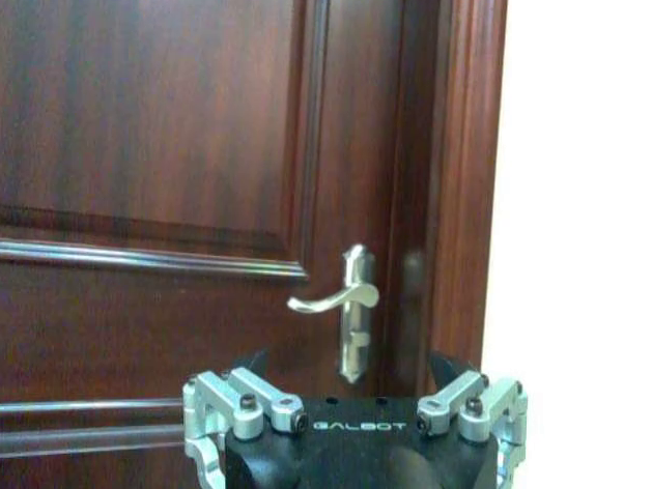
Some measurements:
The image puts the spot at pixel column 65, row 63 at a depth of 38.5 cm.
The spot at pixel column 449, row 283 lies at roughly 39.0 cm from the camera.
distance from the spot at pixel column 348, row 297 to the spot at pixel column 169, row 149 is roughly 26.1 cm
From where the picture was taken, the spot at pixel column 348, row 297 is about 42.9 cm away.
